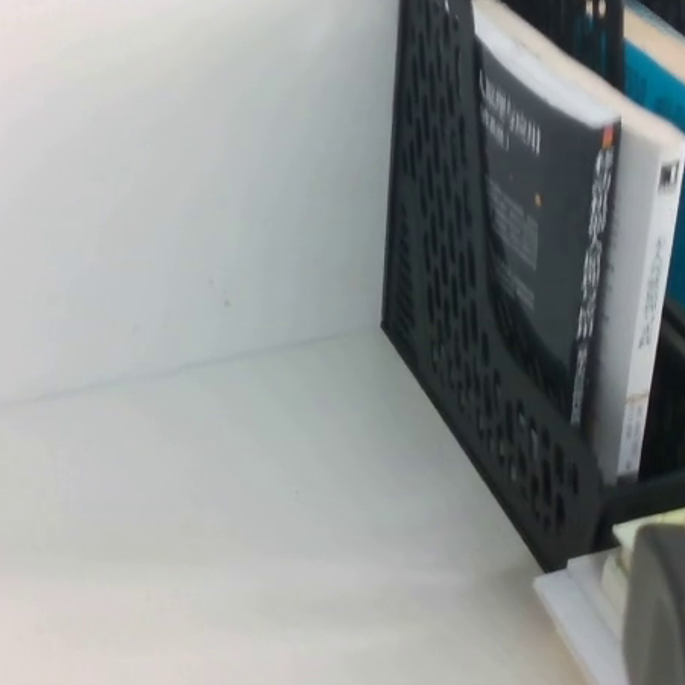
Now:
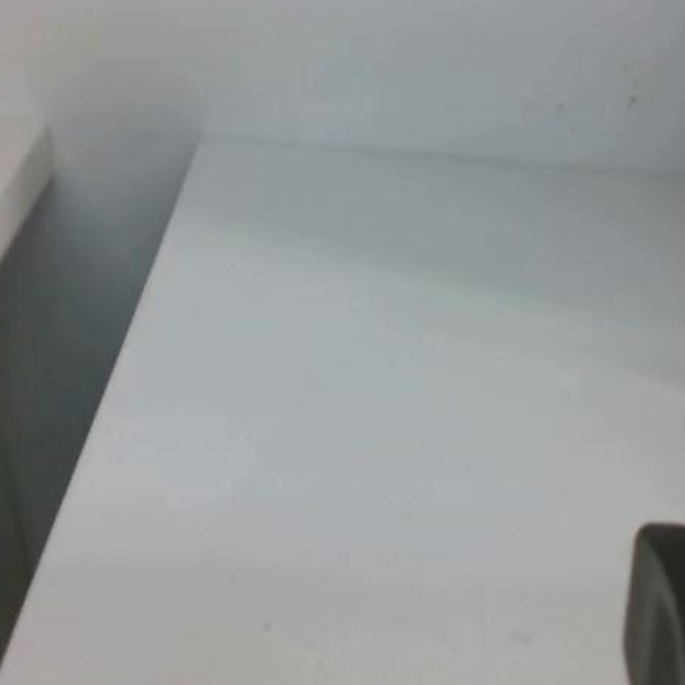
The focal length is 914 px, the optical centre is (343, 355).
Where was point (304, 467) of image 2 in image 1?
out of view
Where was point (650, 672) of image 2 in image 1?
on the gripper
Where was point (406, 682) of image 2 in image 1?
out of view
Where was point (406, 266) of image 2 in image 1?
[47, 577]
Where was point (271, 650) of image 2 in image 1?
out of view
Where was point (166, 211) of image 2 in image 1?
out of view
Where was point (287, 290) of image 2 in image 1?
out of view
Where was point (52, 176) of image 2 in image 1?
out of view
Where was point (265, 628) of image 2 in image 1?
out of view
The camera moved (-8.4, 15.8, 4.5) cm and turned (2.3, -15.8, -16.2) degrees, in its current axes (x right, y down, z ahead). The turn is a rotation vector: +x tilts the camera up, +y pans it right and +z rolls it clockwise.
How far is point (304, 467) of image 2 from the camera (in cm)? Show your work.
Same point in image 1: out of view, so can't triangulate
Depth by eye ≈ 35.2 cm
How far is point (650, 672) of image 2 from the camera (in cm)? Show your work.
Same point in image 1: it moves with the camera, so can't triangulate
Depth by eye ≈ 10.3 cm
